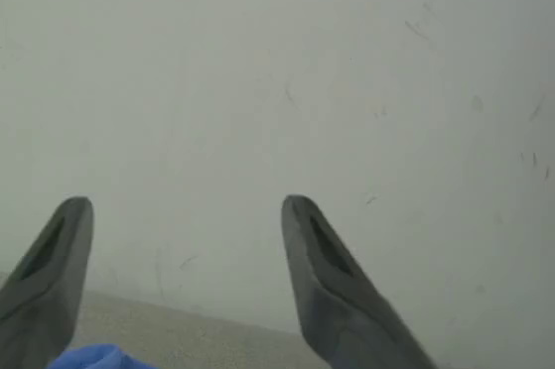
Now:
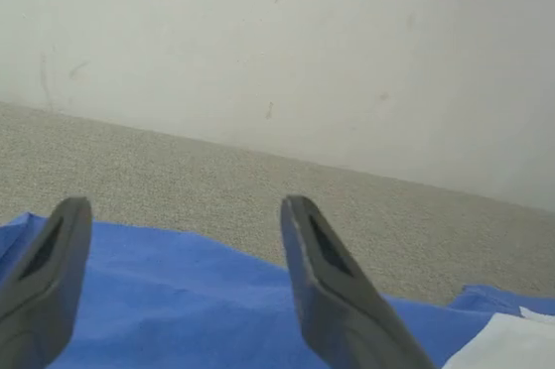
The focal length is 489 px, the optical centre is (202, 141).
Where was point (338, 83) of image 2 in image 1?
[434, 280]
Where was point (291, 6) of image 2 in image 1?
[381, 210]
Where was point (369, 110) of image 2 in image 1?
[470, 306]
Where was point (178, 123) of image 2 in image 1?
[278, 316]
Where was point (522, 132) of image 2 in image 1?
out of view
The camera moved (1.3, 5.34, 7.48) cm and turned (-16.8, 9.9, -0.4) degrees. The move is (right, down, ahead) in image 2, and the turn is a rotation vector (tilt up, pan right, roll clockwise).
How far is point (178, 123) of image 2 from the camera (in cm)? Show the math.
In image 1: (278, 316)
Lens distortion: small
Without the rotation = (278, 316) rotated by (16.8, -9.9, 0.4) degrees = (190, 165)
Shift in y = 165 - 123 = 42 px
Pixels from centre = 165 - 141 = 24 px
Depth = (focal length * move down - pixels from centre * move ahead) / shift = (489 * 5.34 - 24 * 7.48) / 42 = (2611.26 - 179.52) / 42 = 2431.74 / 42 = 57.9 cm
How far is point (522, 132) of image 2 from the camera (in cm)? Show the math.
In image 1: out of view, so can't triangulate
Estimated depth ≈ 59.6 cm
